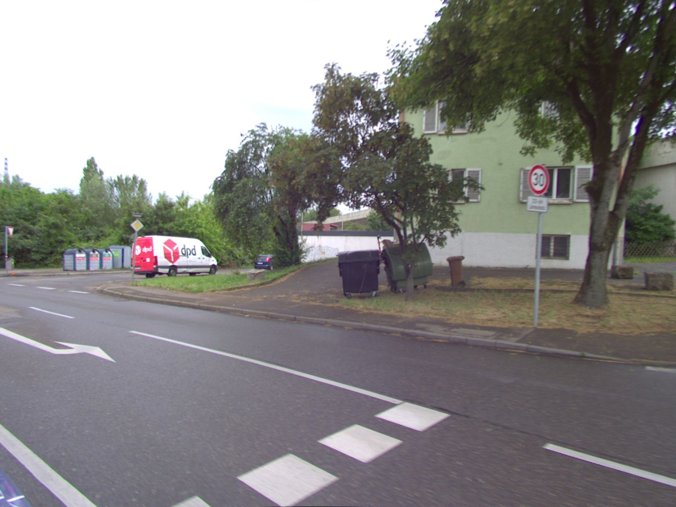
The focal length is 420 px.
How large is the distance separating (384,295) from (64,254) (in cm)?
3523

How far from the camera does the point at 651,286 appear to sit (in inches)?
458

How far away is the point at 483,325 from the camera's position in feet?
29.3

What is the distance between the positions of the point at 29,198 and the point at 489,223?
144 feet

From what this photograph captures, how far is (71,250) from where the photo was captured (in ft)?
121

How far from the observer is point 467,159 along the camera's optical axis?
58.5 ft

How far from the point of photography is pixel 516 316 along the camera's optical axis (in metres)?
9.53

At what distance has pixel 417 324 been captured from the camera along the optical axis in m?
9.12

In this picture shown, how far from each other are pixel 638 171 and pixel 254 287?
475 inches

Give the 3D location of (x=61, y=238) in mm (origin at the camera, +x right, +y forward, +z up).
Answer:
(-25043, 36812, 1293)

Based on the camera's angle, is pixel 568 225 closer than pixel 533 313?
No

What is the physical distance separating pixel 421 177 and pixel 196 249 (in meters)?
21.5

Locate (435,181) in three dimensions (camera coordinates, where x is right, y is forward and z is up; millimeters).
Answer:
(2444, 10743, 1758)

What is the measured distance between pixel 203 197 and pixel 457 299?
6366 centimetres

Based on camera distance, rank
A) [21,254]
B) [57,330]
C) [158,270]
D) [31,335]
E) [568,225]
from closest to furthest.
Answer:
[31,335] < [57,330] < [568,225] < [158,270] < [21,254]

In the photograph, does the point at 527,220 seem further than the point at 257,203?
No

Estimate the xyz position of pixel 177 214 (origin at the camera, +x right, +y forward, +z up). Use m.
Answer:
(-16.27, 41.90, 3.81)

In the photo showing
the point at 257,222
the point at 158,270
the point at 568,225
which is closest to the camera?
the point at 568,225

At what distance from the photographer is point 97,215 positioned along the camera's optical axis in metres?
40.6

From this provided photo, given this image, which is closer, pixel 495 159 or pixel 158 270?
pixel 495 159

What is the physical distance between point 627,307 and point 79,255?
3389cm

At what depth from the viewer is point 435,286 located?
45.3ft

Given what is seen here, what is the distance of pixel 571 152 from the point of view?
13.9 meters
